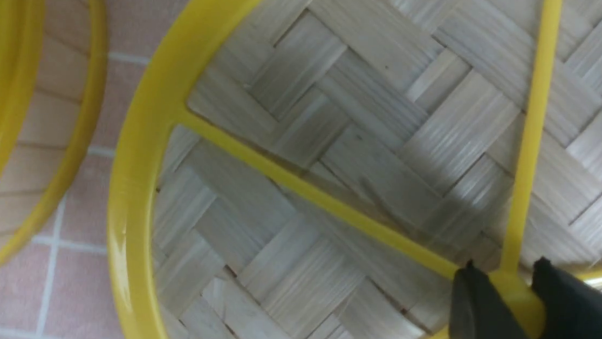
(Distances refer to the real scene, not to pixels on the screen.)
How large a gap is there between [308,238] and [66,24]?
119 mm

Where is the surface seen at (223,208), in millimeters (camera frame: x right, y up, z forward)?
(-27, -14, 173)

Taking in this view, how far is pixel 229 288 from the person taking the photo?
170mm

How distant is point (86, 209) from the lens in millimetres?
218

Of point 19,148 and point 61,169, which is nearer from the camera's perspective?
point 19,148

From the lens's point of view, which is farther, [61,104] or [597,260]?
[61,104]

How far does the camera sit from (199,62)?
172mm

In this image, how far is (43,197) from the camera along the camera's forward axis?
0.650ft

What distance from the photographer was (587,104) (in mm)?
150

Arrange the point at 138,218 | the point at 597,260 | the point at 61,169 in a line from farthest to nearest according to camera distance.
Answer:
the point at 61,169
the point at 138,218
the point at 597,260

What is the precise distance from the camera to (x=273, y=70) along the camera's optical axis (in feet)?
0.553

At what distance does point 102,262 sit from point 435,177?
0.149 m

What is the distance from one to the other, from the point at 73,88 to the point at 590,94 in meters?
0.182

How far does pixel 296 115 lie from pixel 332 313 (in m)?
0.068

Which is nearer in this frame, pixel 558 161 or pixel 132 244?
pixel 558 161

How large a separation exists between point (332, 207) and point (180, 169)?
0.057 metres

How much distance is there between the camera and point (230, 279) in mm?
170

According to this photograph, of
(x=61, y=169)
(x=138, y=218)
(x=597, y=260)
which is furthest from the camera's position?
(x=61, y=169)

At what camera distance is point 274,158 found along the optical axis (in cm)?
16.9

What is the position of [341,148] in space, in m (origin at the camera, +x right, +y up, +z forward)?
(0.014, 0.007, 0.164)

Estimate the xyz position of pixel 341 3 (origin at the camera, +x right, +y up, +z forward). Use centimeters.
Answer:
(1.3, 5.5, 16.4)

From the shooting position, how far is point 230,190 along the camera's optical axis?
17.2 cm

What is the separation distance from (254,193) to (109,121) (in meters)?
0.089
